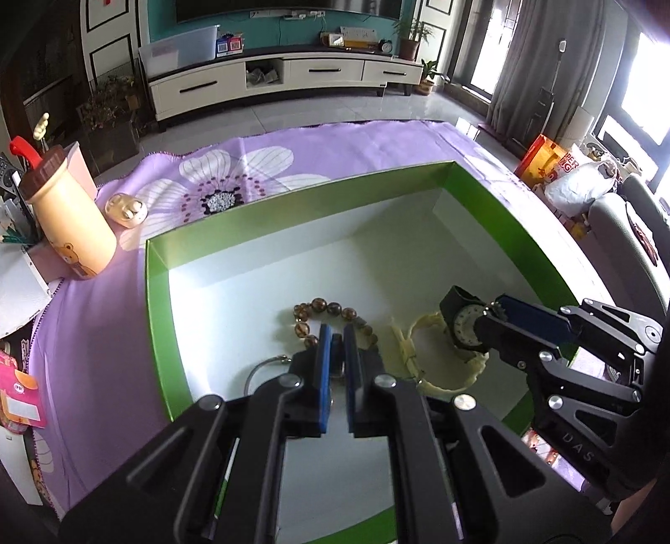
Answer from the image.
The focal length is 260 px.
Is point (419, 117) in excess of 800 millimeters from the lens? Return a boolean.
True
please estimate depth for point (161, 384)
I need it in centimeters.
8.9 centimeters.
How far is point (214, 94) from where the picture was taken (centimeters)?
119.7 centimeters.
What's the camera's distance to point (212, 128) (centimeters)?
123.5 centimeters.
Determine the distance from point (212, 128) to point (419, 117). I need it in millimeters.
1427 millimeters.
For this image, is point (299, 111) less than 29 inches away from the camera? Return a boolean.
False
